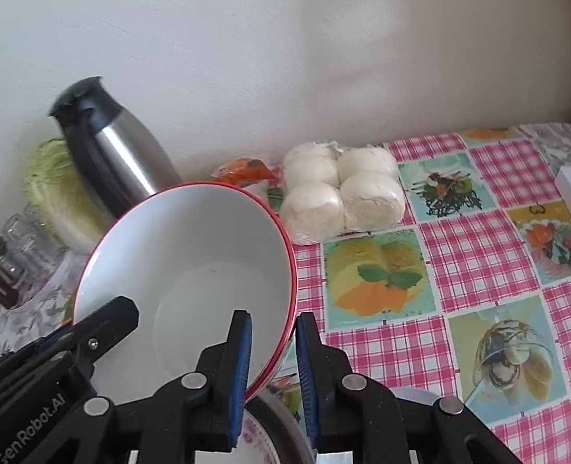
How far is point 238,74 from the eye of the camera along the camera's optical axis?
0.45 metres

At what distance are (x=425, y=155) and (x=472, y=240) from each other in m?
0.17

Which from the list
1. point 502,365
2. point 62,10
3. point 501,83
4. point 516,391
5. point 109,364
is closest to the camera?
point 109,364

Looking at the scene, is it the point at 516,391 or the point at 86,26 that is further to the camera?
the point at 86,26

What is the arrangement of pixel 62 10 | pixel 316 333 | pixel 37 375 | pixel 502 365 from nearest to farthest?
pixel 37 375 → pixel 316 333 → pixel 502 365 → pixel 62 10

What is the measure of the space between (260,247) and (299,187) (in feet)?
0.74

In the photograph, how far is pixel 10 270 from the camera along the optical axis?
486 millimetres

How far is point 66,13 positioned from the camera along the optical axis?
1.094 feet

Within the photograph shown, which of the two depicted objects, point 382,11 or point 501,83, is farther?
point 501,83

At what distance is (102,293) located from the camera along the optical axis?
0.15m

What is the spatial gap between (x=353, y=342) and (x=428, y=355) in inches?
3.02

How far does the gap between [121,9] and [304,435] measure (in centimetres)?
57.0

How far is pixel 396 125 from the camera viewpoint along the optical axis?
507 millimetres

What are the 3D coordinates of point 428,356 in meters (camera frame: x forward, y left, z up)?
(0.268, -0.138, -0.118)

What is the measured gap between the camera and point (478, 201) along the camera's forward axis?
1.206ft

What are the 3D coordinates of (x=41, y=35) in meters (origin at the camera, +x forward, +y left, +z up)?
(0.349, 0.410, 0.341)

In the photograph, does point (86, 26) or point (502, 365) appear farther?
point (86, 26)

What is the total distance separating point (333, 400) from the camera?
73 mm

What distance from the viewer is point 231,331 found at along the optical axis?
102 mm

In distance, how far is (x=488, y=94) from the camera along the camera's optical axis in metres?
0.45

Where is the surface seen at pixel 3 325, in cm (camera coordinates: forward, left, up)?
(45.9, 59.1, -19.7)

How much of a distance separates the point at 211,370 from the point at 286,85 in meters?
0.47

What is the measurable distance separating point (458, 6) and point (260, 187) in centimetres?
42.8
